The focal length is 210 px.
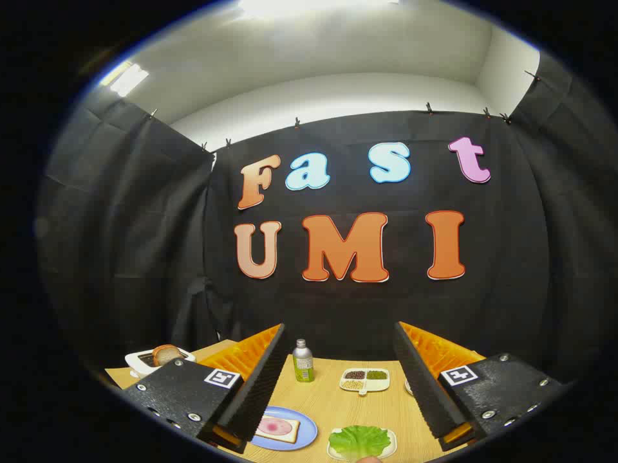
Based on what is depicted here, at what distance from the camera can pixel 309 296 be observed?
2.980 ft

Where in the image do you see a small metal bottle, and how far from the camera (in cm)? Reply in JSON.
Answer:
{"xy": [302, 362], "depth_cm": 53.2}

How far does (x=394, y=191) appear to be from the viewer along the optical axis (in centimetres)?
84.1

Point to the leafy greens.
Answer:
[359, 441]

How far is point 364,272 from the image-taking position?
0.823 metres

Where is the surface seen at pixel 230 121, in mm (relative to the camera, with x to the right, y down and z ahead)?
(-764, -1140, 1592)

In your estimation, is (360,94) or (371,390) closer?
(371,390)

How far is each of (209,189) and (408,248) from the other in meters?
1.305

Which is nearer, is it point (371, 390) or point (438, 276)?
point (371, 390)

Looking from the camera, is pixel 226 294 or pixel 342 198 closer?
pixel 342 198

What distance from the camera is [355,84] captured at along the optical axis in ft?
4.018

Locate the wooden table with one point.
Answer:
[336, 402]

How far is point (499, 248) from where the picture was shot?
1.997 feet

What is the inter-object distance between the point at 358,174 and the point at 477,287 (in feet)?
2.569

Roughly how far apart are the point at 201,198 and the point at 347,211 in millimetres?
999

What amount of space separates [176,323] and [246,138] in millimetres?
1488

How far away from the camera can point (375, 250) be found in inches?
32.24

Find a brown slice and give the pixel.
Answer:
(165,353)

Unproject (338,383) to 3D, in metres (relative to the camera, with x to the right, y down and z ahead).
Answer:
(0.069, 0.565, 0.509)

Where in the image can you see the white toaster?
(141,362)

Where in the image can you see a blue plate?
(308, 429)

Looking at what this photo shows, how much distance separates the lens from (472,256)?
66.0 cm

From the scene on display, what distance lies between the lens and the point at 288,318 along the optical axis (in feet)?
3.071
